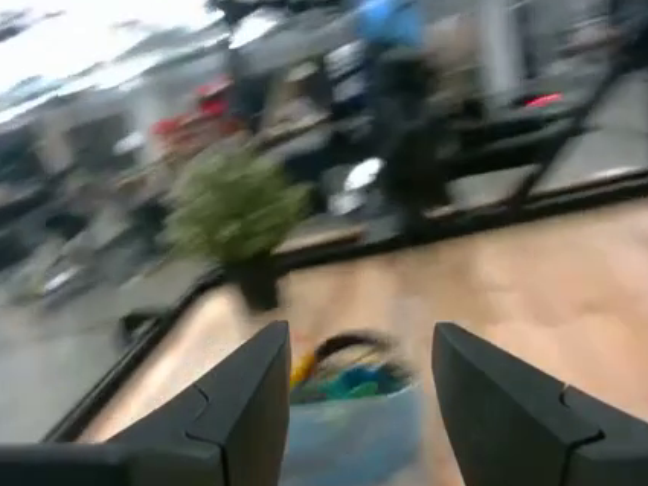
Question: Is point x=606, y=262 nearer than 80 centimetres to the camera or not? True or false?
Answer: True

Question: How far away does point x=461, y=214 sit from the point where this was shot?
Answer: Roughly 56.1 centimetres

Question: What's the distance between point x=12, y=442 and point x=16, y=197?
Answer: Roughly 219.8 centimetres

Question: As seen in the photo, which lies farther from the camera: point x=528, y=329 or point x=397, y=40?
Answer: Point x=397, y=40

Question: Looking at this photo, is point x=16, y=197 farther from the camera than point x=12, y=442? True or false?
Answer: True

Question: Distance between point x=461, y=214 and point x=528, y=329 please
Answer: Roughly 23.0 centimetres

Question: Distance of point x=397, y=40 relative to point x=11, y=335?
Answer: Roughly 307.7 centimetres

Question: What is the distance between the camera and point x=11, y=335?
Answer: Roughly 282.9 centimetres

